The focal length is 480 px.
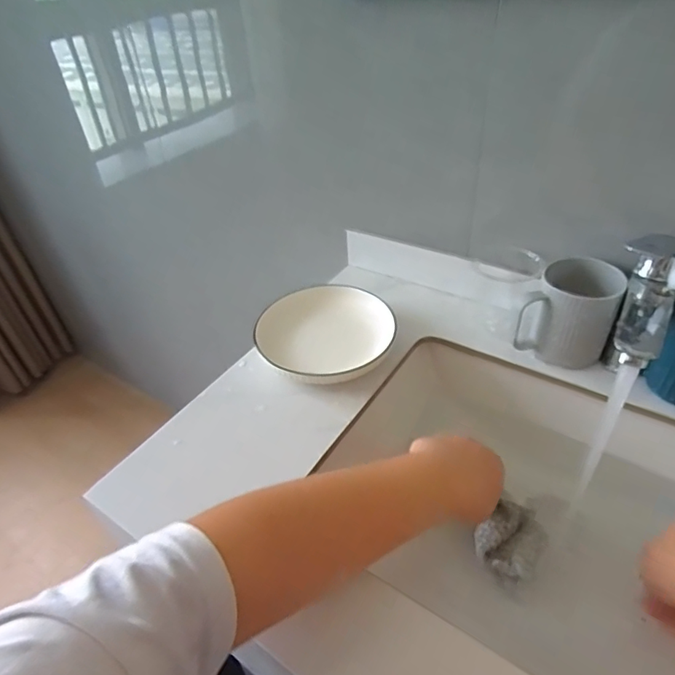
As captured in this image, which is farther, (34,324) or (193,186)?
(193,186)

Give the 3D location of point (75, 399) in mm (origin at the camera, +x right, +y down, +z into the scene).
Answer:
(-997, 235, 1823)

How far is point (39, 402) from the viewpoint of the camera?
174.2 cm

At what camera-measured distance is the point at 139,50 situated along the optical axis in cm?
199.2

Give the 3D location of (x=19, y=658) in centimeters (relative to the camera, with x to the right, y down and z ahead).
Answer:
(-14.6, 14.7, 22.0)

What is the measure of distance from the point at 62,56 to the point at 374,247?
69.70 inches

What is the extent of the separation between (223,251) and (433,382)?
1819 millimetres

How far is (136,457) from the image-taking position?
0.508m

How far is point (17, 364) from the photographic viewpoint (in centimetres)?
164.5

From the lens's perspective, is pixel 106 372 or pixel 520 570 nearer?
pixel 520 570

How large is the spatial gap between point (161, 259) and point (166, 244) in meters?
0.070

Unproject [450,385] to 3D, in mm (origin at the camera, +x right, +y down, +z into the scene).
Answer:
(148, 63, 636)

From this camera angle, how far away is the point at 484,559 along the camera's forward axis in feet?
1.607

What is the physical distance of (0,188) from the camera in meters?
1.513

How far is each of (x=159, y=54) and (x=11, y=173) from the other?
93.2 centimetres

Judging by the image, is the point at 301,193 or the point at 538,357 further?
the point at 301,193

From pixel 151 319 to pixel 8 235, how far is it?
0.607 metres

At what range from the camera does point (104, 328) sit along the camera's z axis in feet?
6.173

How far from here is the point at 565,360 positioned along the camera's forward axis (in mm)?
567

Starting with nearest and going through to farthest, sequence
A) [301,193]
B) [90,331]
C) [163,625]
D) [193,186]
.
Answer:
1. [163,625]
2. [90,331]
3. [193,186]
4. [301,193]

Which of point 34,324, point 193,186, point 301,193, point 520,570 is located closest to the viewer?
point 520,570

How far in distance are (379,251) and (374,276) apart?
38 mm

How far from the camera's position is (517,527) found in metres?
0.497
